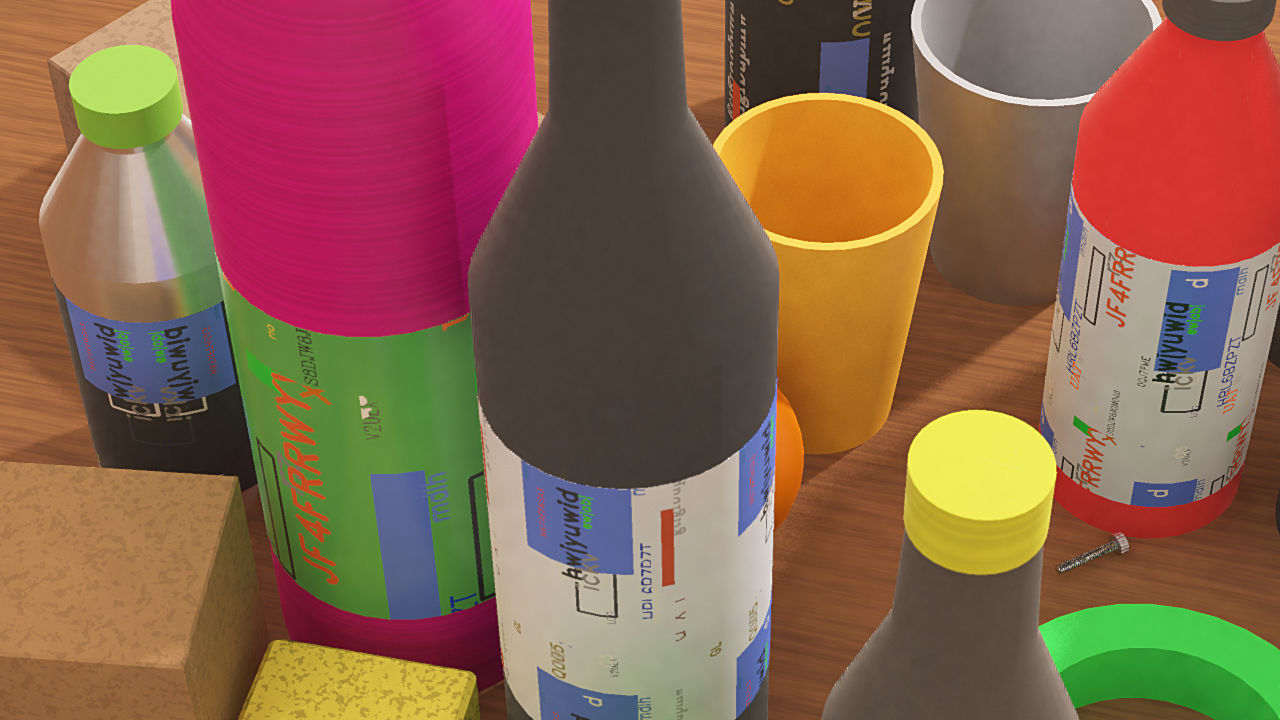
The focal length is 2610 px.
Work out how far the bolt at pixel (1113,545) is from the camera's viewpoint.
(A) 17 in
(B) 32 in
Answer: (B)
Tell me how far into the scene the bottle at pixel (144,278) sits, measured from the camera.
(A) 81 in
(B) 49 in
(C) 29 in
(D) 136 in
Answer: (C)
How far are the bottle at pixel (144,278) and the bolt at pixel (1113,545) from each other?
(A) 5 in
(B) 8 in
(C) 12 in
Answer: (C)
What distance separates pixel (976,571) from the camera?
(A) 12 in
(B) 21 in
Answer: (B)
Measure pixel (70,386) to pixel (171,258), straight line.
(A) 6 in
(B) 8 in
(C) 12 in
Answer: (A)
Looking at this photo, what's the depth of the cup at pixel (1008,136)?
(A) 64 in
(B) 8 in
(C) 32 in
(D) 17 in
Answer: (C)
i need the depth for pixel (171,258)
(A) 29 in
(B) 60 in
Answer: (A)
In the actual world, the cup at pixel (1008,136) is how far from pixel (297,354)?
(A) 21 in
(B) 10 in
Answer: (B)
